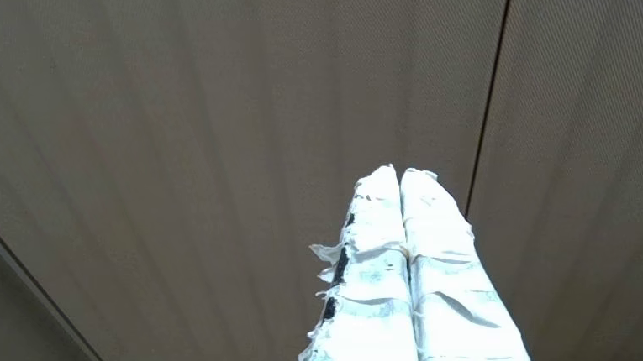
Query: Please determine how far apart the spot at pixel [337, 185] and the spot at pixel [487, 169] are. [centimetres]
Result: Approx. 11.0 centimeters
Query: What distance is there between the spot at pixel [289, 309] and the spot at pixel [2, 243]? [centimetres]
Result: Approx. 28.6 centimeters
Query: How far is the spot at pixel [48, 0] from the spot at pixel [169, 28]? [centimetres]
Result: Approx. 6.9 centimeters
Query: The spot at pixel [2, 243] and the spot at pixel [337, 185]: which of them is farther from the lens?
Result: The spot at pixel [2, 243]
Query: Determine whether the spot at pixel [169, 28] is positioned farther from the camera than the spot at pixel [423, 157]. (yes/no)
Result: No
Query: So which is further, the spot at pixel [289, 309] or the spot at pixel [48, 0]?
Result: The spot at pixel [289, 309]
Query: depth of the spot at pixel [487, 169]
[centimetres]
Result: Approx. 38.8 centimeters
